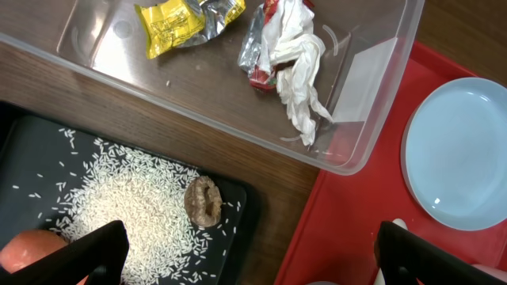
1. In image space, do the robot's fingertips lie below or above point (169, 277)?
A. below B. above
B
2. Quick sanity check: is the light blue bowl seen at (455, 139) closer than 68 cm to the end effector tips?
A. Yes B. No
A
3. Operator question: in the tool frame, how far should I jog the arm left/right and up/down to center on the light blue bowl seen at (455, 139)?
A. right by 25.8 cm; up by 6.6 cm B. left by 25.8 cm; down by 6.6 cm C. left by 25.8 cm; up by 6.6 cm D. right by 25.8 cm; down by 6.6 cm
D
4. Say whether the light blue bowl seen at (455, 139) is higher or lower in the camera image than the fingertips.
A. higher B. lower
A
